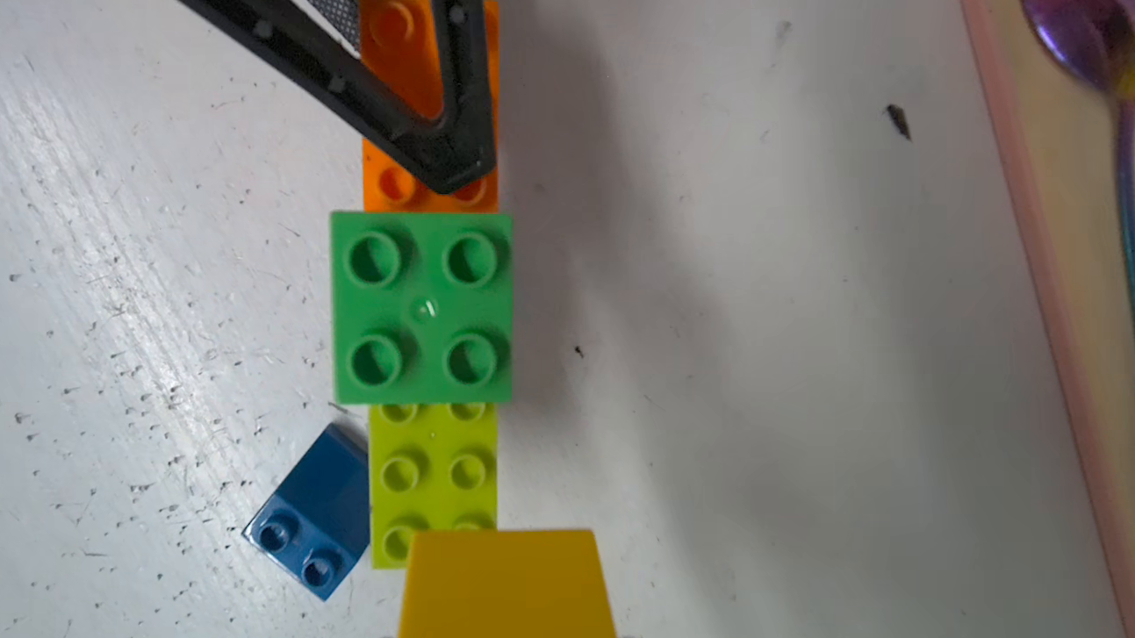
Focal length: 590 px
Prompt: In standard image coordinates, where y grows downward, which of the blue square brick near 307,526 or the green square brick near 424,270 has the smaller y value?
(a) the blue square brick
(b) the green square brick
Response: b

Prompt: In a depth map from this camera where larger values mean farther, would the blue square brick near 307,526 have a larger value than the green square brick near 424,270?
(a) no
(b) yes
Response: b

